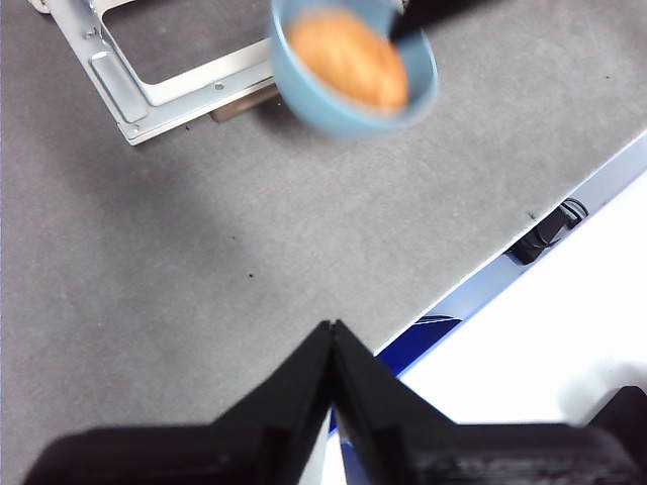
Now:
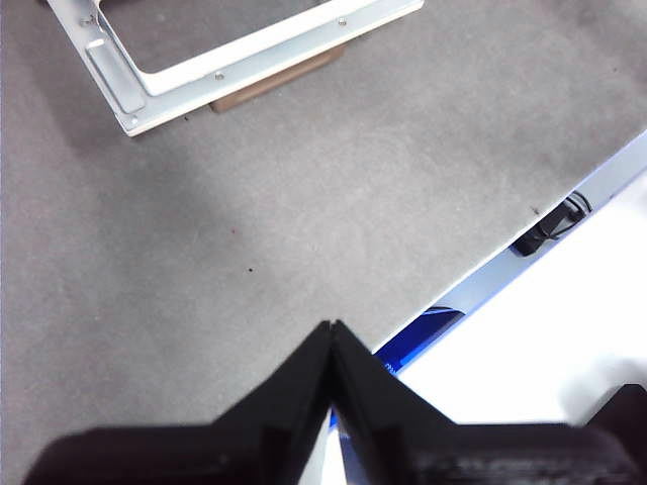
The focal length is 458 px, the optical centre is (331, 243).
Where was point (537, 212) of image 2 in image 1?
[533, 217]
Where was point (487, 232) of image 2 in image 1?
[484, 237]
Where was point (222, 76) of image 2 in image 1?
[222, 86]
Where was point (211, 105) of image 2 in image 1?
[212, 114]
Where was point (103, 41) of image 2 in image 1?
[106, 53]
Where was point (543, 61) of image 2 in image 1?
[536, 69]
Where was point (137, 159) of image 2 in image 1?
[139, 167]
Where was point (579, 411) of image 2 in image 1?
[579, 412]
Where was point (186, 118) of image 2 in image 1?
[187, 127]
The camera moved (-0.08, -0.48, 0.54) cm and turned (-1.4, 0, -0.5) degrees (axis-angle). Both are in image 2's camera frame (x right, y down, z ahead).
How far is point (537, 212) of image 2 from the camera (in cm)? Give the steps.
In image 1: (533, 217)
Lens distortion: small
With the camera's turn undone = (533, 217) rotated by (1.4, 0, 0.5) degrees = (534, 208)
Parallax in y = 208 − 212 = -4 px, too small to triangulate
Estimated depth ≈ 43.0 cm
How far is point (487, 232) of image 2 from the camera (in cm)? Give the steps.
In image 1: (484, 237)
Lens distortion: small
With the camera's turn undone = (484, 237) rotated by (1.4, 0, 0.5) degrees = (484, 227)
Parallax in y = 227 − 232 = -5 px, too small to triangulate
Estimated depth ≈ 41.6 cm
